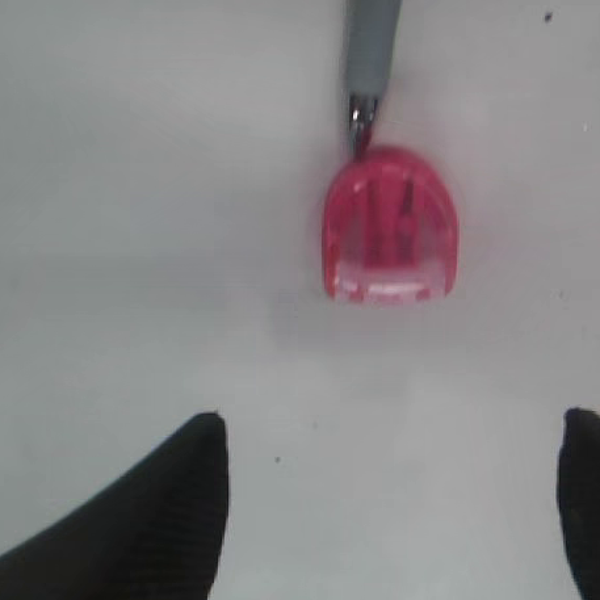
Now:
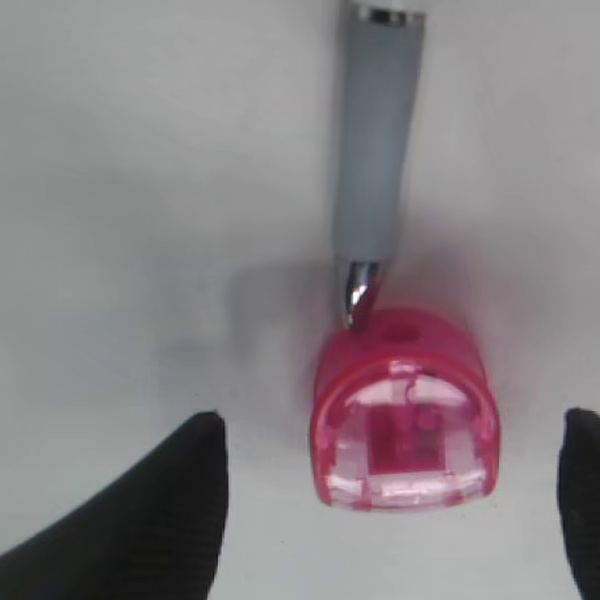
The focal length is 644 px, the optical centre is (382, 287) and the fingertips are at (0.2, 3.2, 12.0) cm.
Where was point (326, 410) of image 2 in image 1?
[333, 213]
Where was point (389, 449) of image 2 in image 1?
[377, 251]
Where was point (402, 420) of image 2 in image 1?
[388, 226]
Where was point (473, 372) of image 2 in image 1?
[440, 190]
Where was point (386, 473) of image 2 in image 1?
[375, 271]
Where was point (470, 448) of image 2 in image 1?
[437, 253]
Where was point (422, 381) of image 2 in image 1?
[403, 191]
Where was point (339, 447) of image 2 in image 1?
[341, 243]
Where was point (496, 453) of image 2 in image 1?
[455, 260]
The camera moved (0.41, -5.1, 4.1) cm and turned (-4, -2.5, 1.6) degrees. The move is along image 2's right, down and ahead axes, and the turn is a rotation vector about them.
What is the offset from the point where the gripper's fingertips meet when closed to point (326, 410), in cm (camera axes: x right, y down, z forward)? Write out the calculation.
Match in image 1: (333, 213)
Lens distortion: small
With the camera's turn undone = (333, 213) rotated by (4, 2.5, -1.6) degrees = (358, 168)
Shift in y = 168 − 410 = -242 px
Pixels from centre = 168 − 287 = -119 px
Depth = (focal length × move down − pixels from centre × move ahead) ÷ shift = (644 × (-5.1) − (-119) × 4.1) ÷ (-242) = (-3284.4 − (-487.9)) ÷ (-242) = -2796.5 ÷ (-242) = 11.6 cm
Right of the camera = (x − centre x) × depth ÷ focal length = (326 − 382) × 11.6 ÷ 644 = -1.0 cm
Down from the camera = (y − centre y) × depth ÷ focal length = (410 − 287) × 11.6 ÷ 644 = 2.2 cm
From the fingertips = (right, down, depth) − fingertips = (-1.0, 2.2, 11.6) − (0.2, 3.2, 12.0) = (-1.2, -1.0, -0.4) cm
If I closed now, would that point be between the fingertips? maybe
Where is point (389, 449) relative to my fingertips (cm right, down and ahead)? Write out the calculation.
Match in image 1: (377, 251)
Lens distortion: small
With the camera's turn undone = (377, 251) rotated by (4, 2.5, -1.6) degrees = (404, 205)
Shift in y = 205 − 449 = -244 px
Pixels from centre = 205 − 287 = -82 px
Depth = (focal length × move down − pixels from centre × move ahead) ÷ shift = (644 × (-5.1) − (-82) × 4.1) ÷ (-244) = (-3284.4 − (-336.2)) ÷ (-244) = -2948.2 ÷ (-244) = 12.1 cm
Right of the camera = (x − centre x) × depth ÷ focal length = (389 − 382) × 12.1 ÷ 644 = 0.1 cm
Down from the camera = (y − centre y) × depth ÷ focal length = (449 − 287) × 12.1 ÷ 644 = 3.0 cm
From the fingertips = (right, down, depth) − fingertips = (0.1, 3.0, 12.1) − (0.2, 3.2, 12.0) = (-0.1, -0.2, 0.1) cm
If I closed now, would that point be between the fingertips? yes
